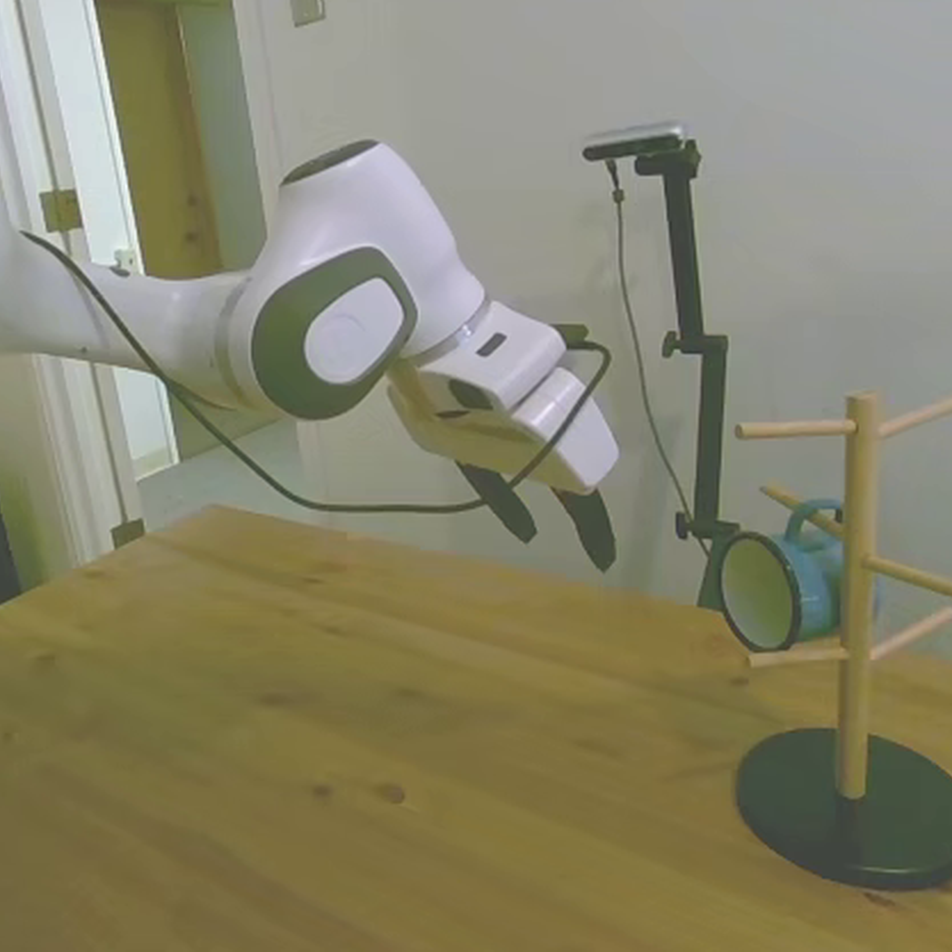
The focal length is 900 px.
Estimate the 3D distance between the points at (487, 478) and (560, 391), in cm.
16.2
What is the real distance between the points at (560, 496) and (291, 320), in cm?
24.0
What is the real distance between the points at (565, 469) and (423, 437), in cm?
16.3
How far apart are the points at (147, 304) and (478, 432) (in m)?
0.242
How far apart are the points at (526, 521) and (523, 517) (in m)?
0.005
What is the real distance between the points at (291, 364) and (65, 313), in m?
0.149
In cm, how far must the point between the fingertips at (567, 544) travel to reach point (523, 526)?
4.2
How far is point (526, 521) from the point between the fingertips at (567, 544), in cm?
4.2
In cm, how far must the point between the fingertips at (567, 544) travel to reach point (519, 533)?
4.3
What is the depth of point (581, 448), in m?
0.558
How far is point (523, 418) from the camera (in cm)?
55.1
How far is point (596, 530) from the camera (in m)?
0.636
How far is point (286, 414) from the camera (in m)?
0.529
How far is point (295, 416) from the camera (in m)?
0.528
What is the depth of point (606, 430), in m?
0.567
